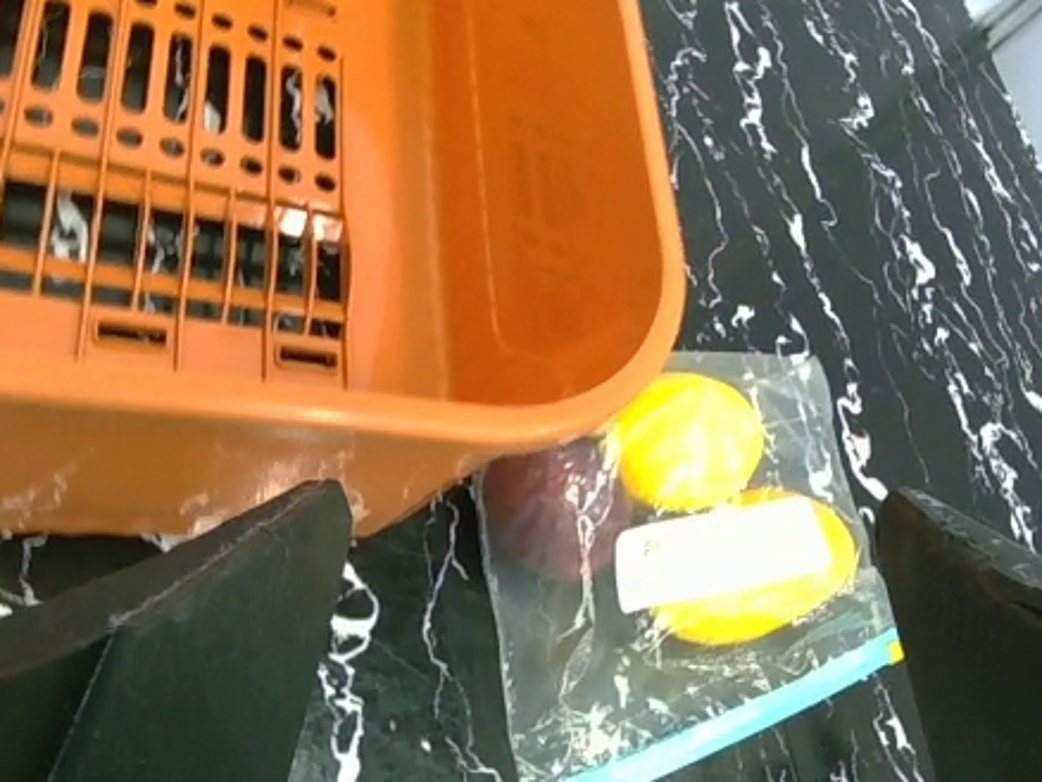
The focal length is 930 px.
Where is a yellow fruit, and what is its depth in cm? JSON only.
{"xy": [686, 440], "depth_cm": 41.4}
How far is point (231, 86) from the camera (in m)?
0.410
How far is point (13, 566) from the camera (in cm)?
30.5
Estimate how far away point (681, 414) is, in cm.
41.8
